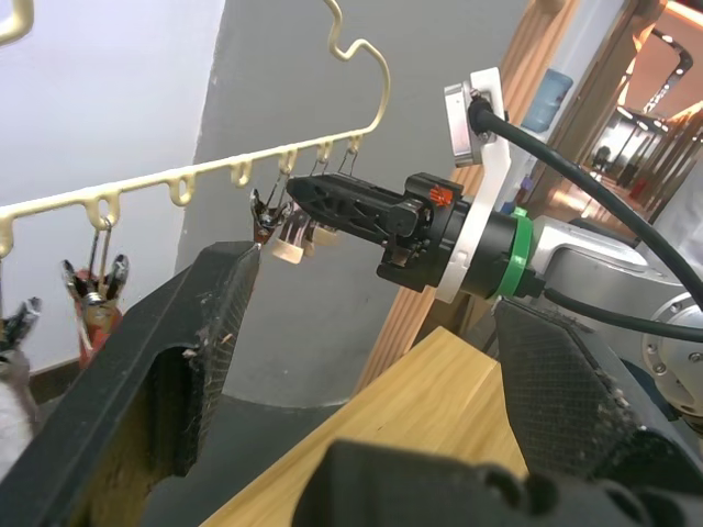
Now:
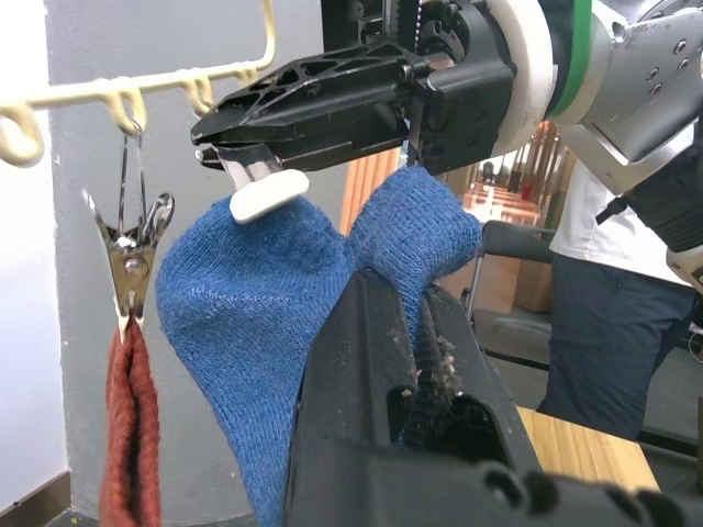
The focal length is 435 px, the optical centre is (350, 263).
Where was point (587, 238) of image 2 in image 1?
hidden
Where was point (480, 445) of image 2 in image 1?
on the gripper
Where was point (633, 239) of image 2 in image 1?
out of view
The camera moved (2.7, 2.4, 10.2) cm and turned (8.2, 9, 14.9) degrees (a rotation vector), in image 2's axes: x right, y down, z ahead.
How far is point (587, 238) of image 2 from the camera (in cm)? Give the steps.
Same point in image 1: hidden, so can't triangulate
Estimated depth ≈ 83.4 cm
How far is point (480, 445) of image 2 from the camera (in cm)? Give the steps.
Same point in image 1: it moves with the camera, so can't triangulate
Estimated depth ≈ 6.1 cm
